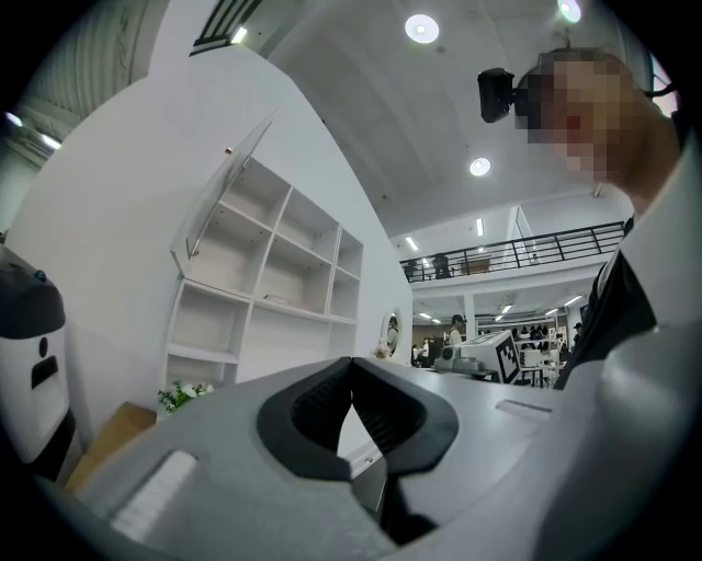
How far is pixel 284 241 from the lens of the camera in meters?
0.790

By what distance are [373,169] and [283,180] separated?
5.032 metres

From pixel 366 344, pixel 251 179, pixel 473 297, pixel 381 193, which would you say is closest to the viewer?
pixel 251 179

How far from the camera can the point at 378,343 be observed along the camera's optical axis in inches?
70.77

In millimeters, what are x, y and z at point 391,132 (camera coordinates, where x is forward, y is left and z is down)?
(3575, -1120, -4007)

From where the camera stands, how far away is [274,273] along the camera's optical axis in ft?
3.126

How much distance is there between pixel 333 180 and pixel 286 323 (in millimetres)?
1428

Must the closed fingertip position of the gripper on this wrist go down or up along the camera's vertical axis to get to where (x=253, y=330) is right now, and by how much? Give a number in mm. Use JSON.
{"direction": "down", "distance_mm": 230}

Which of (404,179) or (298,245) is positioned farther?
(404,179)

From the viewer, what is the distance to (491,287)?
11.342 ft

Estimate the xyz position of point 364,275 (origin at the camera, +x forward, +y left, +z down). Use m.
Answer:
(1.734, -0.155, -0.031)

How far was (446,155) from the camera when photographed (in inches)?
146.12

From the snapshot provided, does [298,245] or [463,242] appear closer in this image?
[298,245]

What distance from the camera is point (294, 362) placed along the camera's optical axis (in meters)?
0.965

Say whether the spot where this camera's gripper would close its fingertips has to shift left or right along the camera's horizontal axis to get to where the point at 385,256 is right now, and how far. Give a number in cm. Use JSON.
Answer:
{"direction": "right", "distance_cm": 47.8}

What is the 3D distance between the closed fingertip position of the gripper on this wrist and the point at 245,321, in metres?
0.647

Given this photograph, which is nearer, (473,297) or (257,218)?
(257,218)

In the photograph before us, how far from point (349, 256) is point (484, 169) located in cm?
438.0

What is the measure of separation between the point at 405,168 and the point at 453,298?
4226 millimetres

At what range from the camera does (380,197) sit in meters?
5.573

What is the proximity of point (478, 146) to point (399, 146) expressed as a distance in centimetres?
223.6

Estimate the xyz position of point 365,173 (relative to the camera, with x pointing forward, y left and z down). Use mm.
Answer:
(4865, -517, -3431)

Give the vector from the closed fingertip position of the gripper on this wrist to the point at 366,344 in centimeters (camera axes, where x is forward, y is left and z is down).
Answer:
(149.7, -16.4, 61.9)

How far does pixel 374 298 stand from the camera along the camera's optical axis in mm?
1831

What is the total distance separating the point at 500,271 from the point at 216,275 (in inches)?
206.05

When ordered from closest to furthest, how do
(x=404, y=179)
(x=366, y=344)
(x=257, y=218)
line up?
(x=257, y=218), (x=366, y=344), (x=404, y=179)

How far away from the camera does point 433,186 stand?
490.0 cm
